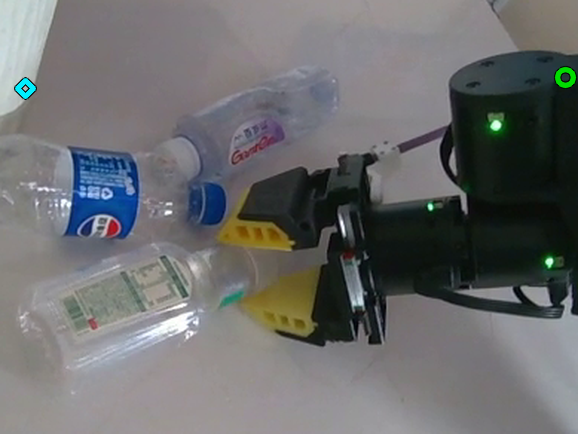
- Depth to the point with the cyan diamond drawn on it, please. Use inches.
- 14.1 inches
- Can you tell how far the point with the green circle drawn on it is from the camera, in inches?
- 11.2 inches
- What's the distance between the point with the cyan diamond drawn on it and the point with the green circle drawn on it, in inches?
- 11.8 inches
